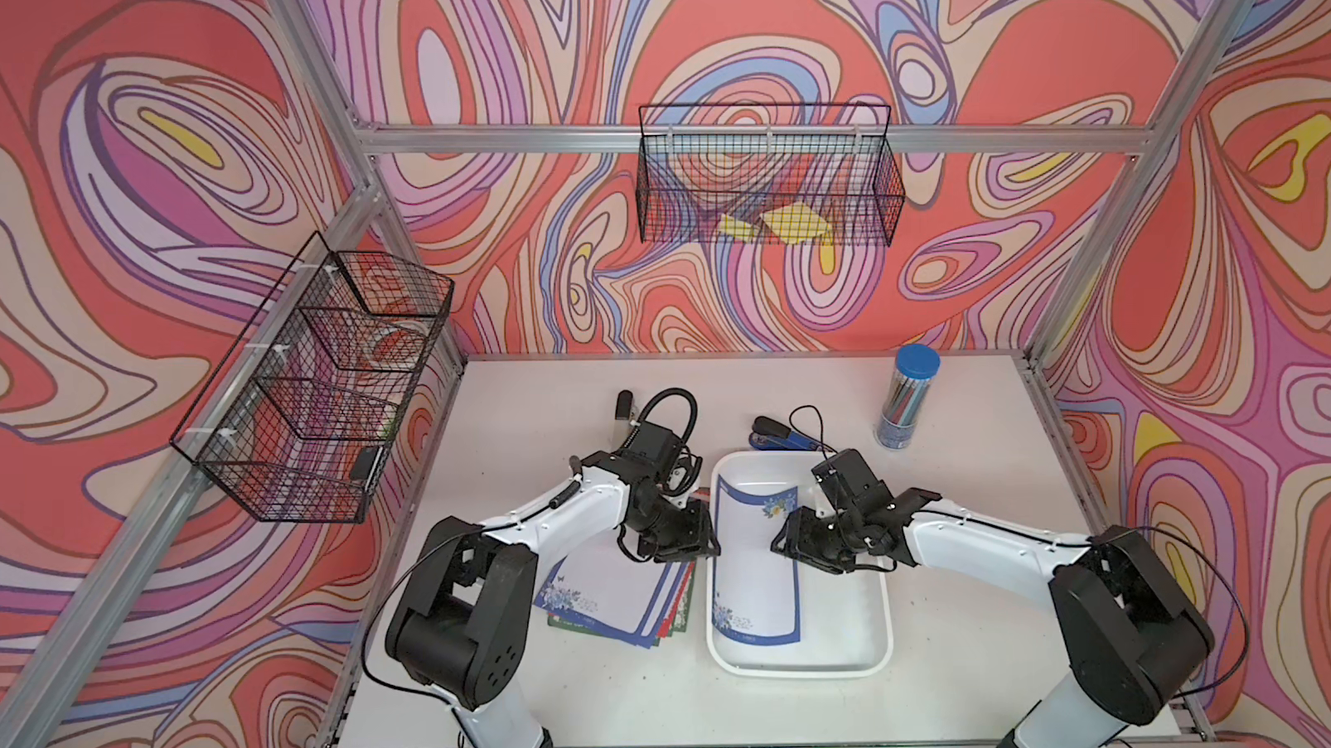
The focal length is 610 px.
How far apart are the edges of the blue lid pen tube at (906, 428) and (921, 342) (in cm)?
15.3
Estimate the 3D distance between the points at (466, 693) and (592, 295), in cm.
82.5
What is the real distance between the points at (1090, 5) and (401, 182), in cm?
102.7
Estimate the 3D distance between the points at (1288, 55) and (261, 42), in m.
1.238
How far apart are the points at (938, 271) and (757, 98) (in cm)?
46.4
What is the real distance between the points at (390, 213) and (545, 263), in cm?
25.3
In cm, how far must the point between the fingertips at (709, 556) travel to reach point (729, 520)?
10.5
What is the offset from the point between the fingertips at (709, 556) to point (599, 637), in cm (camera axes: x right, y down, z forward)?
-15.6, 11.2, -1.8
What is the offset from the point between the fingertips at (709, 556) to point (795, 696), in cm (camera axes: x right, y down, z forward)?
11.8, 17.5, -6.5
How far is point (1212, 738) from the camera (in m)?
0.835
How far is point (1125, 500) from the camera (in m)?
1.010
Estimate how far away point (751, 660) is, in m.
0.864
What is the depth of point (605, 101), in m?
0.897
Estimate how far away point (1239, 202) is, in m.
0.778
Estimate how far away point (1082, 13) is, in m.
0.810
